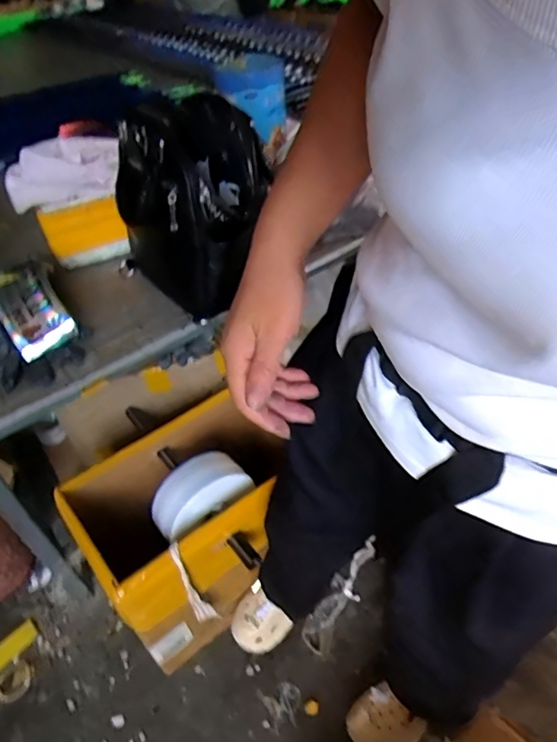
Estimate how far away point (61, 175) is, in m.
0.725
